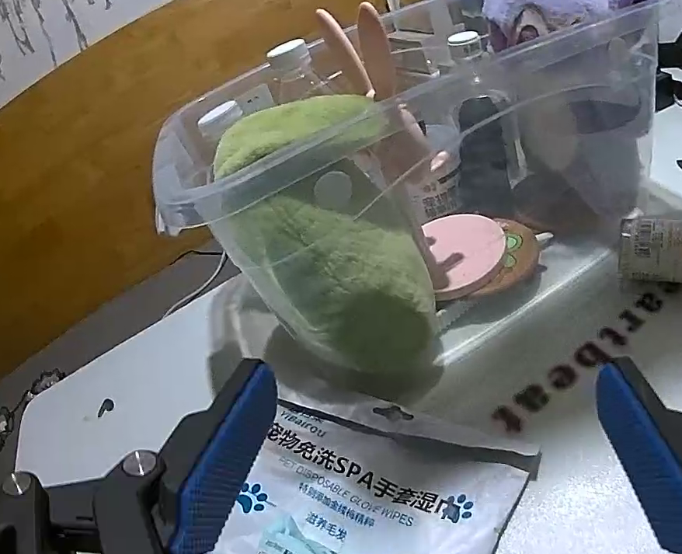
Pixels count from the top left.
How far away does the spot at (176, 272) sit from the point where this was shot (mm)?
1074 millimeters

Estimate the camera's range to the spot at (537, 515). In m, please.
0.237 meters

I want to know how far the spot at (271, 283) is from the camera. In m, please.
0.269 meters

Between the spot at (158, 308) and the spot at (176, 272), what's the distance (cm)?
11.7 centimeters

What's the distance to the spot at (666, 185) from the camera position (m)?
0.389 meters

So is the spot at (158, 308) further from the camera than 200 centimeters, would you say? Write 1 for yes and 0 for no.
0

